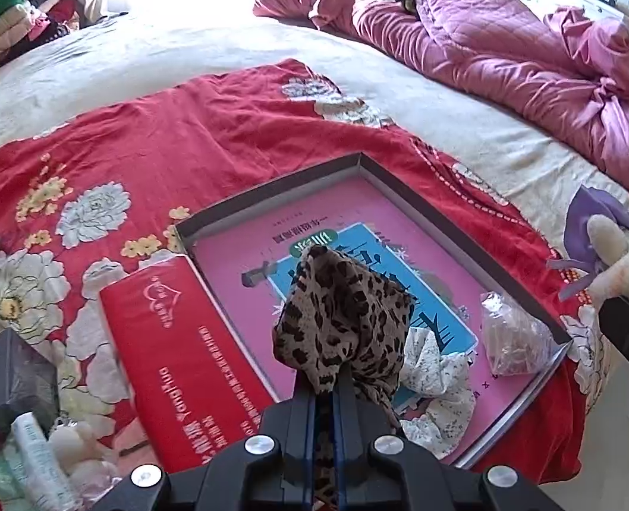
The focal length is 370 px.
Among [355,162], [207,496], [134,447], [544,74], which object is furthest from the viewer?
[544,74]

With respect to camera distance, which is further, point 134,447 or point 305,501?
point 134,447

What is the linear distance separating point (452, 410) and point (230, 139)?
416 mm

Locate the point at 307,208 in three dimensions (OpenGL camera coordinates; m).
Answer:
(-0.008, 0.049, -0.379)

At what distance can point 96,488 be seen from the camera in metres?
0.17

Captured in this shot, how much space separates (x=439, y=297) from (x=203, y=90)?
0.50 metres

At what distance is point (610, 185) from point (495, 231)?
345mm

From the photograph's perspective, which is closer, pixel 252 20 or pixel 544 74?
pixel 544 74

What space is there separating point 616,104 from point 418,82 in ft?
1.44

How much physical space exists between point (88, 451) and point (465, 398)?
272mm

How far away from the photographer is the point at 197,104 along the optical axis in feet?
1.77

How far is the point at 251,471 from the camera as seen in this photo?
0.227 feet

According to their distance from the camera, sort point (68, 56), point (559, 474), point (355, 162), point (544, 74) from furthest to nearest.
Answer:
point (68, 56)
point (544, 74)
point (355, 162)
point (559, 474)

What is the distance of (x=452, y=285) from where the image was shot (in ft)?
1.06

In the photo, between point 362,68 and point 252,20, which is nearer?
point 362,68

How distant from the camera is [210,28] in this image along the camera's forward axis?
0.92 metres

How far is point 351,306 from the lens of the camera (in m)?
0.12

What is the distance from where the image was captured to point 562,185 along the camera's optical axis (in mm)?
456

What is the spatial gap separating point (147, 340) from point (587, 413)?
39.1 cm

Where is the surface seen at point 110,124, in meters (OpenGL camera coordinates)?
(-0.339, 0.223, -0.513)

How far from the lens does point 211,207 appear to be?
0.34 metres

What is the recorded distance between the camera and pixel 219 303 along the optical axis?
303 mm

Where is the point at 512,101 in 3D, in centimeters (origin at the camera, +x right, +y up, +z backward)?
(37.3, 30.0, -58.0)
